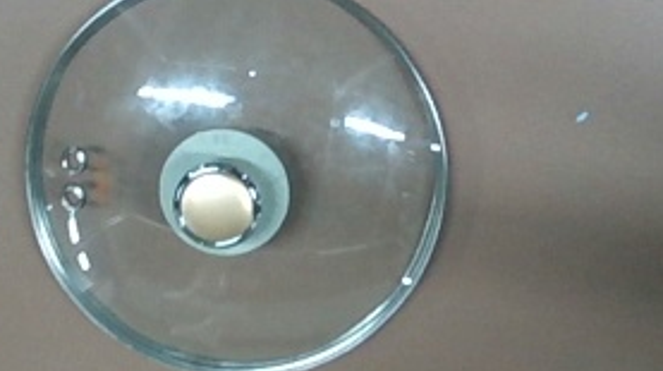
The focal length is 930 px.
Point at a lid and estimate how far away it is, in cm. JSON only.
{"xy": [235, 147], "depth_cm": 50.0}
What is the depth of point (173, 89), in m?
0.53
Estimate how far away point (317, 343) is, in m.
0.55
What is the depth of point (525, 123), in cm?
52.0
